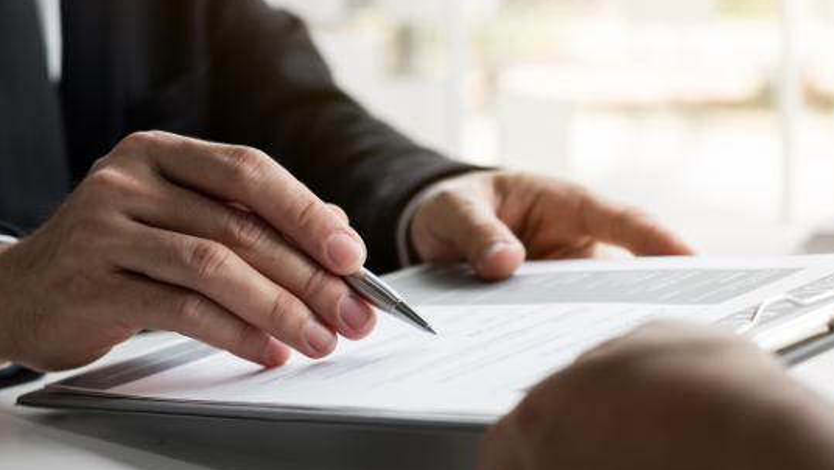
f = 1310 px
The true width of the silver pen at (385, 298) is 9 mm.
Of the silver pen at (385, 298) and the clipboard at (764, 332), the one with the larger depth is the silver pen.
